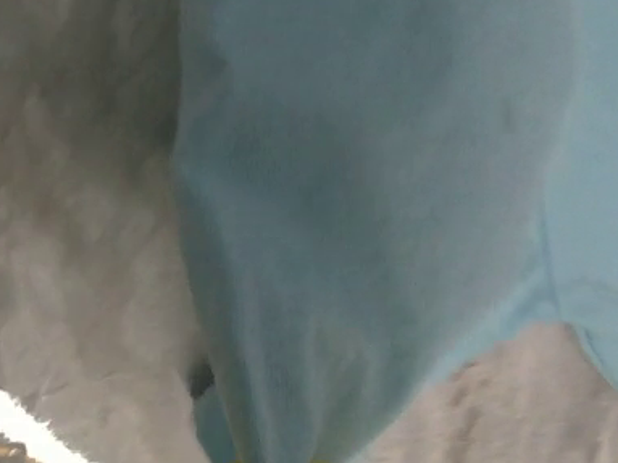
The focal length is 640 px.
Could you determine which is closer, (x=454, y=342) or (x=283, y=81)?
(x=283, y=81)

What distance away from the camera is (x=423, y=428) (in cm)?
21.4

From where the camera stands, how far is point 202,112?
0.14m

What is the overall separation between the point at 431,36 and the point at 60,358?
11.8cm

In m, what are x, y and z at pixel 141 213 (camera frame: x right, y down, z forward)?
(-0.038, -0.004, 0.140)

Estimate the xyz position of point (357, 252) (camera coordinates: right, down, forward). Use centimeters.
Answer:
(1.2, 0.6, 16.6)

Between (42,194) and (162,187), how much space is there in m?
0.03

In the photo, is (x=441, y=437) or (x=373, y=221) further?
(x=441, y=437)

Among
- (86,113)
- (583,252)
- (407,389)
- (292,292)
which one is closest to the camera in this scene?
(86,113)

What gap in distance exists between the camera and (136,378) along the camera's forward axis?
0.15m

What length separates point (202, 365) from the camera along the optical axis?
0.16m

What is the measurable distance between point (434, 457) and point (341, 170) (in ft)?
0.40

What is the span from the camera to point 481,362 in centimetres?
21.7

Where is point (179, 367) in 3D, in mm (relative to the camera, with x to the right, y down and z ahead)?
(-33, 35, 159)

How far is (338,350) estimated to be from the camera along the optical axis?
0.16m

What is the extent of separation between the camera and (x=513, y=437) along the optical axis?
9.54 inches

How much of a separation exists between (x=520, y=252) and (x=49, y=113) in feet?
0.47

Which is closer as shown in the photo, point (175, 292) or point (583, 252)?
point (175, 292)

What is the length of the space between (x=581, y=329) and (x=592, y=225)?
43mm

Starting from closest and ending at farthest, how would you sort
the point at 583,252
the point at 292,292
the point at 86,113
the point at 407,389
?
the point at 86,113, the point at 292,292, the point at 407,389, the point at 583,252

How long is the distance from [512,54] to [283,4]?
66 millimetres

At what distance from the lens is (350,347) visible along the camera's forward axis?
167 mm

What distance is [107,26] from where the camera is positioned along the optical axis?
0.12 m
